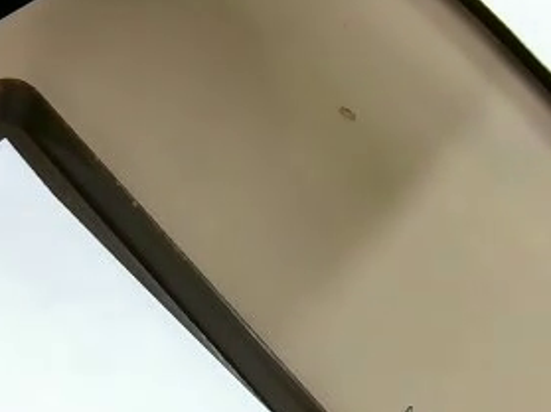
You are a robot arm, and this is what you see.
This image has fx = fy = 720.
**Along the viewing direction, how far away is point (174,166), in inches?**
Maybe 20.6 in.

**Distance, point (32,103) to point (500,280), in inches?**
15.9 in or so.

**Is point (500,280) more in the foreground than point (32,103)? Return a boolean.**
false

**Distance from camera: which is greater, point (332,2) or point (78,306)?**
I'd go with point (332,2).

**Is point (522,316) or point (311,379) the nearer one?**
I'd say point (311,379).

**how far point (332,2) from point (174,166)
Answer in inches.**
Best guess: 9.6 in.

